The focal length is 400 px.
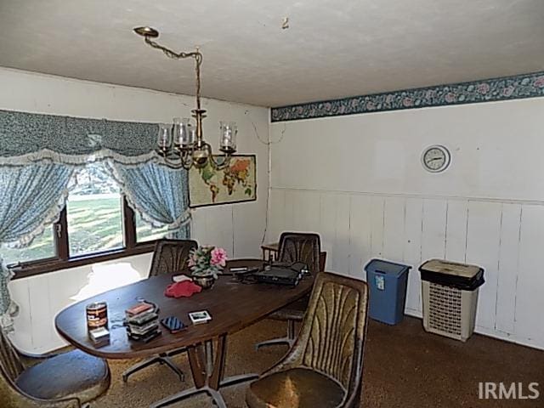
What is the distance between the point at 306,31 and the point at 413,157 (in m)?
2.32

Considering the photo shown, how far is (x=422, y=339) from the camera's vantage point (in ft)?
12.0

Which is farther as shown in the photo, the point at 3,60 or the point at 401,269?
the point at 401,269

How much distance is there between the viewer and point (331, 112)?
15.4 ft

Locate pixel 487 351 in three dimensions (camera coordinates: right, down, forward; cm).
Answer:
(184, 126, 342)

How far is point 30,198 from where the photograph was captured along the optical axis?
310 cm

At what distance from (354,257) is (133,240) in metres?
2.42

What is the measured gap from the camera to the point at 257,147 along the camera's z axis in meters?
5.20

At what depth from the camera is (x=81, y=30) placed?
215 cm

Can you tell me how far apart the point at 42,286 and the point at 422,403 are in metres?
3.03

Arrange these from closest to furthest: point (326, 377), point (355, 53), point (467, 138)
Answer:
point (326, 377)
point (355, 53)
point (467, 138)

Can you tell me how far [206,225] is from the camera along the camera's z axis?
4578 millimetres

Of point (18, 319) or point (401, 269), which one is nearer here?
point (18, 319)

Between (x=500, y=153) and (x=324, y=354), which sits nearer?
(x=324, y=354)

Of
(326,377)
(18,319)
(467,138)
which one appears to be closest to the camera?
(326,377)

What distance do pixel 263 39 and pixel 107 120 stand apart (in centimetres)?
188

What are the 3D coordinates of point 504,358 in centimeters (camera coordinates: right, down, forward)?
(191, 127, 330)

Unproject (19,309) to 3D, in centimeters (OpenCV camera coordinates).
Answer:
(-199, 83, 316)

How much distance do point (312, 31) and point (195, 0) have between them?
703mm

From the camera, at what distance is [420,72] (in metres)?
3.22

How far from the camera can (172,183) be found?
4.13 meters

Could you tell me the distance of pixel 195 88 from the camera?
151 inches

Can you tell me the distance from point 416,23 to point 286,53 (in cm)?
84
